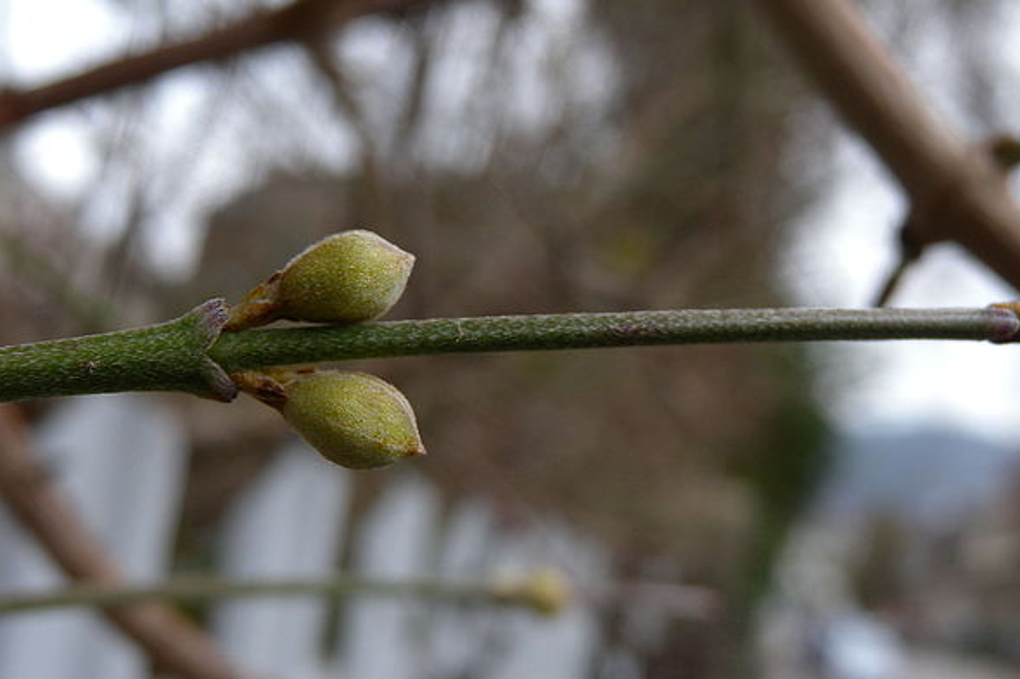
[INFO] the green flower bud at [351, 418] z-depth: 4.2 inches
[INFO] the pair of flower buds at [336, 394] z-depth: 4.3 inches
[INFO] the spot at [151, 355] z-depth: 4.1 inches
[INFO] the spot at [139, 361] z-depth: 4.0 inches
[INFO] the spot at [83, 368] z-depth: 4.0 inches
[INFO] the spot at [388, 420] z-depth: 4.3 inches
